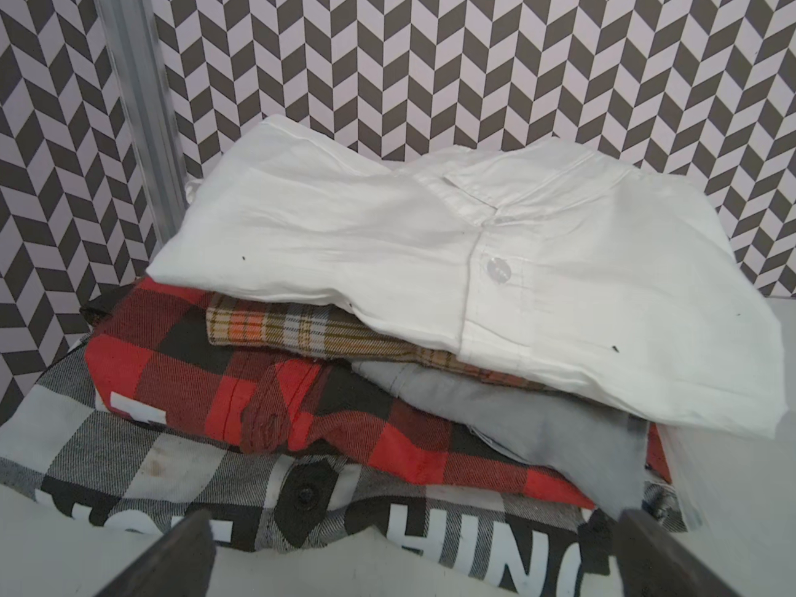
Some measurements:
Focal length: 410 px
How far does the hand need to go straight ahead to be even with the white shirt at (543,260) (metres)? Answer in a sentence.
The gripper's remaining advance to be level with the white shirt at (543,260) is 0.111 m.

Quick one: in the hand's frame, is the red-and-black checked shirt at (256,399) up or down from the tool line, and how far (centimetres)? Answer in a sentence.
The up/down offset of the red-and-black checked shirt at (256,399) from the tool axis, in the tool frame, is 5.1 cm down.

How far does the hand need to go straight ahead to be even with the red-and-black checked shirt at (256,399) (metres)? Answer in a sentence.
The gripper's remaining advance to be level with the red-and-black checked shirt at (256,399) is 0.085 m.

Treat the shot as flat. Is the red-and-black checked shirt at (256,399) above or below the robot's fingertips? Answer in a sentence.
In the shot, the red-and-black checked shirt at (256,399) is above the robot's fingertips.

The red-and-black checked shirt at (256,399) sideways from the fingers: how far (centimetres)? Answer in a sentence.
For the fingers to line up with the red-and-black checked shirt at (256,399), the hand should shift 5.4 cm to the left.

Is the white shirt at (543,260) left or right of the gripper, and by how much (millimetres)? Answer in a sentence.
With respect to the gripper tips, the lateral displacement of the white shirt at (543,260) is 81 mm to the right.

